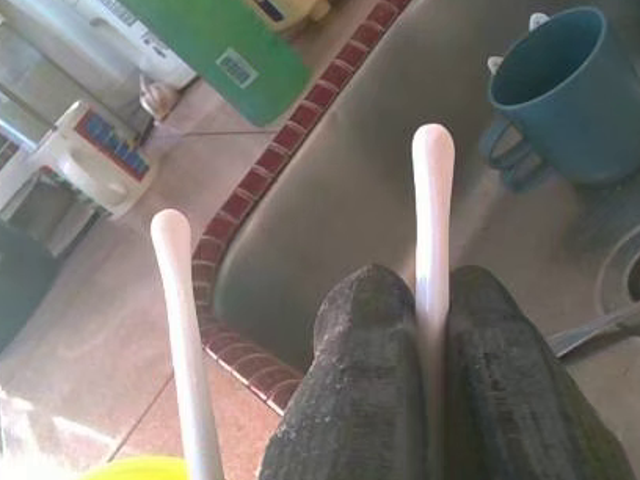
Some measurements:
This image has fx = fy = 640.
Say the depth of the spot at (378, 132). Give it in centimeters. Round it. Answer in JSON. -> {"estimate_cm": 46}
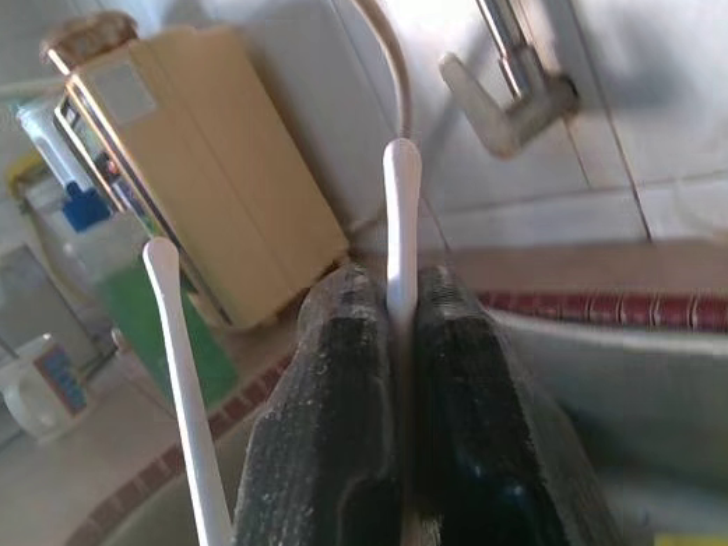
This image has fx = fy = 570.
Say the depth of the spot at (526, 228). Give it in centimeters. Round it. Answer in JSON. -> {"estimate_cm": 45}
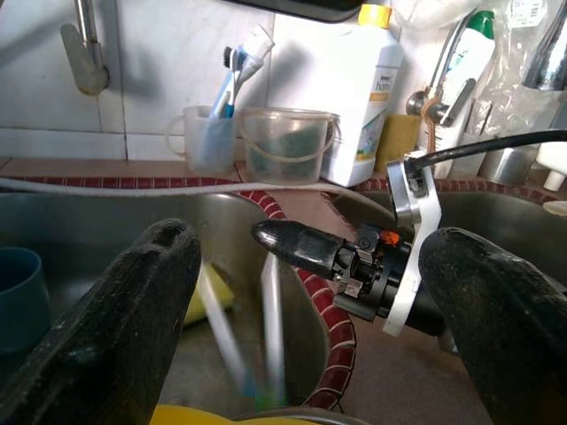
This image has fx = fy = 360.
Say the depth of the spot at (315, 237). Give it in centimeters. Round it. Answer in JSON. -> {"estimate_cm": 25}
